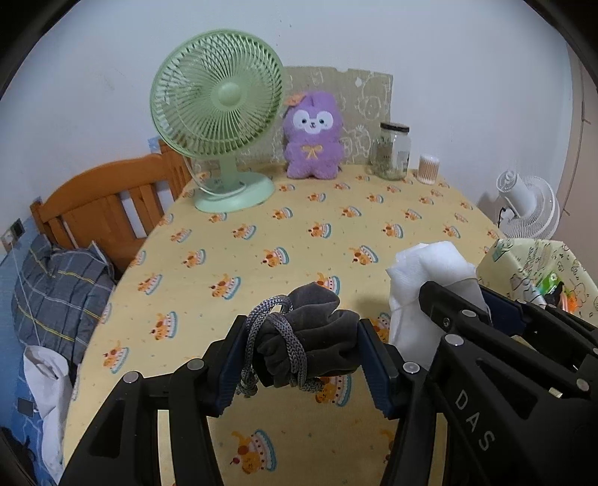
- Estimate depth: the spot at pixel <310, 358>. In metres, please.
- 0.098 m
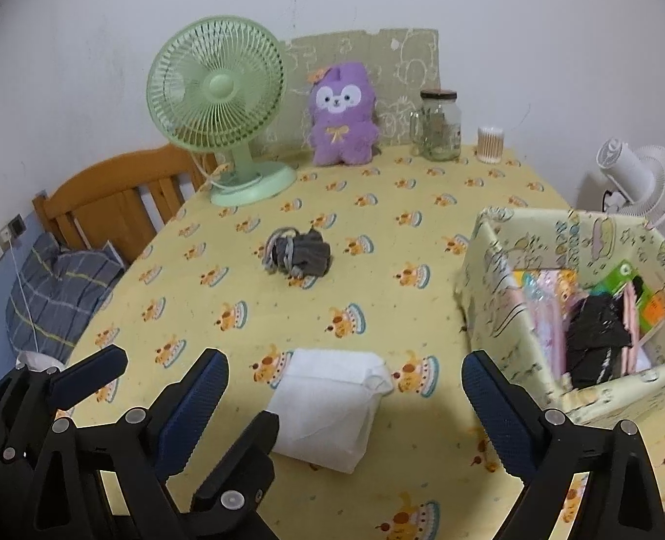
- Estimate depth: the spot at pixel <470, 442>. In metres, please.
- 0.164 m
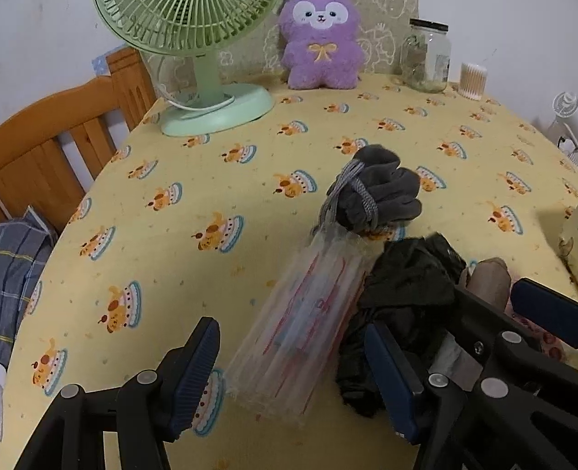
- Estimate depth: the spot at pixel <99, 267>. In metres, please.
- 0.185 m
